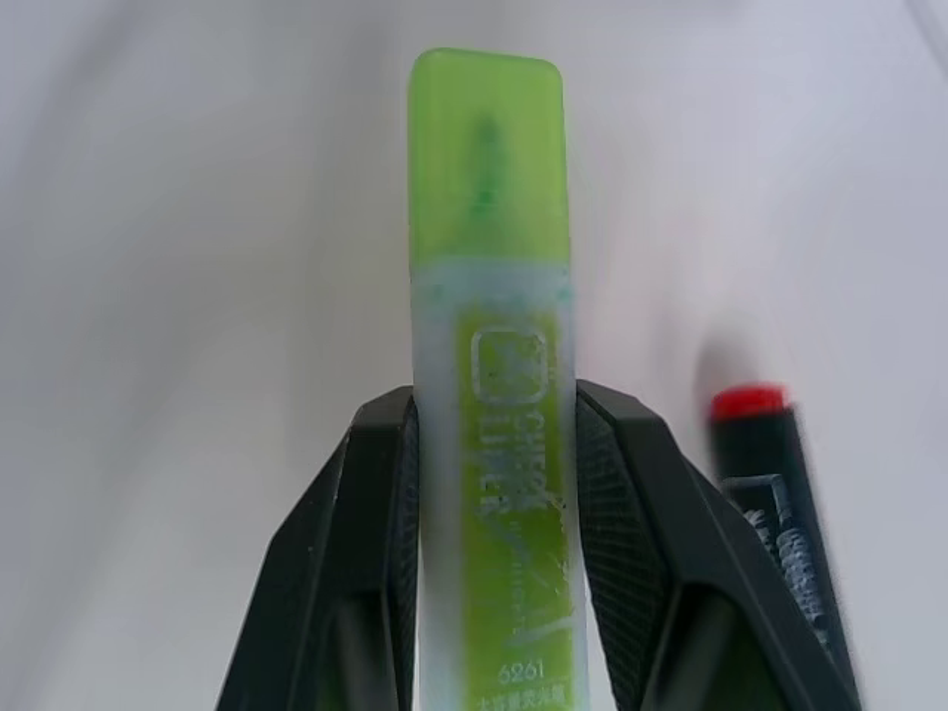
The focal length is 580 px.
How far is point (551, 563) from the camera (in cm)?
8.4
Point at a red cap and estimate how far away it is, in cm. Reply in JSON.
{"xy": [756, 399], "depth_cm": 14.2}
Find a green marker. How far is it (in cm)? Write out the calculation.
Position in the image: (492, 296)
Endpoints: (415, 382), (573, 379)
Apparent size = √((573 − 415)² + (382 − 379)²) = 158 px
True size ≈ 2.4 cm
Distance = focal length × true size ÷ apparent size = 580 × 2.4 ÷ 158 = 8.8 cm
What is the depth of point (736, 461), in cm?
14.2
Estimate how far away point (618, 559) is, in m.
0.070
